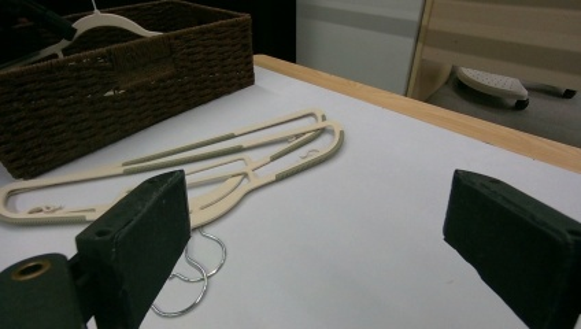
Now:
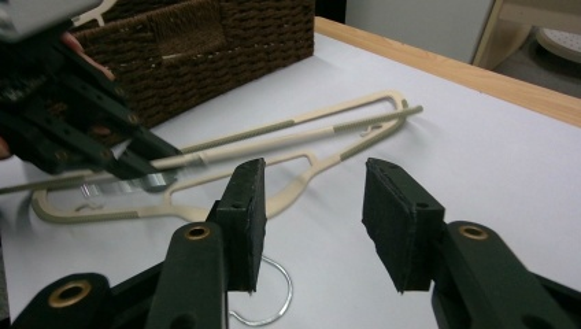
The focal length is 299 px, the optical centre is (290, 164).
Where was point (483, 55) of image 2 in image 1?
[414, 88]
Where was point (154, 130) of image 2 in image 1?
[112, 146]
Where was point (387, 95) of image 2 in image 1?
[310, 112]
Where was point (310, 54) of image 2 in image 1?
[251, 83]
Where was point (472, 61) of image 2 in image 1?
[405, 92]
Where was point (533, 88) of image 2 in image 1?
[425, 105]
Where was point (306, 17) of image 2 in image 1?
[245, 52]
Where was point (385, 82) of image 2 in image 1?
[311, 103]
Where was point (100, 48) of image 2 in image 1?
[64, 74]
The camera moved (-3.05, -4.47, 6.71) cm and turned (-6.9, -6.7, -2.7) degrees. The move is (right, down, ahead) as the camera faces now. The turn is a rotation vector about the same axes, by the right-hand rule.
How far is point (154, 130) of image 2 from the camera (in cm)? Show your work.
Same point in image 1: (112, 146)
Lens distortion: small
Without the rotation = (112, 146) rotated by (6.9, 6.7, 2.7) degrees = (156, 104)
Shift in y = 104 - 130 = -26 px
Pixels from centre = 104 - 164 = -60 px
Depth = (focal length * move down - pixels from centre * move ahead) / shift = (299 * (-4.47) - (-60) * 6.71) / (-26) = (-1336.53 - (-402.6)) / (-26) = -933.93 / (-26) = 35.9 cm
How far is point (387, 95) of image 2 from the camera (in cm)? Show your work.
Same point in image 1: (310, 112)
Lens distortion: small
Without the rotation = (310, 112) rotated by (6.9, 6.7, 2.7) degrees = (350, 75)
Shift in x = 350 - 387 = -37 px
Pixels from centre = 350 - 290 = 60 px
Depth = (focal length * move right - pixels from centre * move ahead) / shift = (299 * (-3.05) - 60 * 6.71) / (-37) = (-911.95 - 402.6) / (-37) = -1314.55 / (-37) = 35.5 cm
